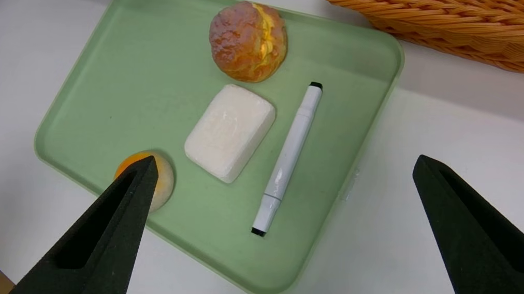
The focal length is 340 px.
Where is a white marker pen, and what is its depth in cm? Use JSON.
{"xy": [292, 145], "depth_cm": 30.7}
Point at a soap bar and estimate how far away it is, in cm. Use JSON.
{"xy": [233, 126], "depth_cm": 31.8}
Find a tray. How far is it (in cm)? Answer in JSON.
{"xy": [145, 81], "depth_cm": 40.4}
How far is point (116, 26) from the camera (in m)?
0.446
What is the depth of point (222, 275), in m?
0.308
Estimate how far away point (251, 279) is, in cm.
30.3
